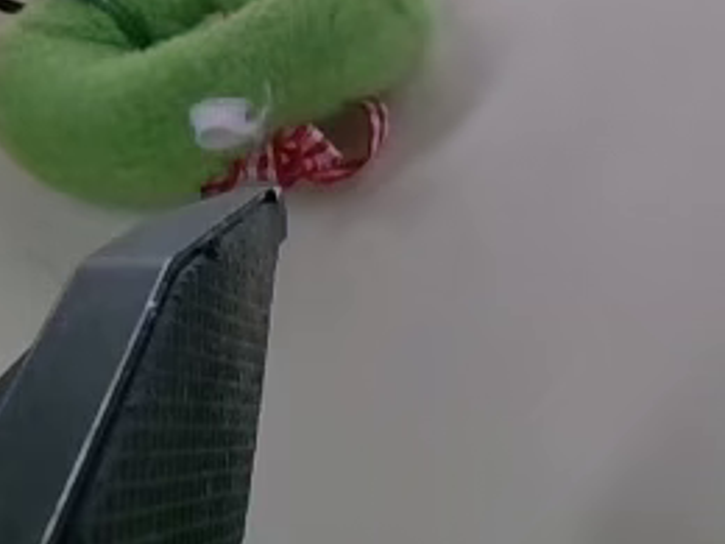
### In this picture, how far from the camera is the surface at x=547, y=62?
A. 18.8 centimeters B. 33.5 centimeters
A.

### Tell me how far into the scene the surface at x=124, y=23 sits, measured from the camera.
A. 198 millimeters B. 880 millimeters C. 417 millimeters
A.

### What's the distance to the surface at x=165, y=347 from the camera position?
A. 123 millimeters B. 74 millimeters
B.

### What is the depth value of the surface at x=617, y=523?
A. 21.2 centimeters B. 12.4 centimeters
B.

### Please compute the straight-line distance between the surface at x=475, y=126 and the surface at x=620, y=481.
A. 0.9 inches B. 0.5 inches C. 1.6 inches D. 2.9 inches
D.

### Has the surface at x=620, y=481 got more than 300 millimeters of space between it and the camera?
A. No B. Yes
A.

